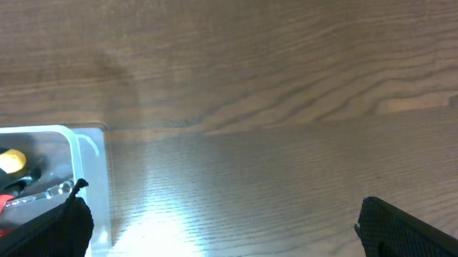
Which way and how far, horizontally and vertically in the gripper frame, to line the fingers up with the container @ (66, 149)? 197 mm left and 110 mm down
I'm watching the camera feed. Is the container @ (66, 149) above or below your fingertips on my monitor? above
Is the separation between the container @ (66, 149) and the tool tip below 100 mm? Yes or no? no
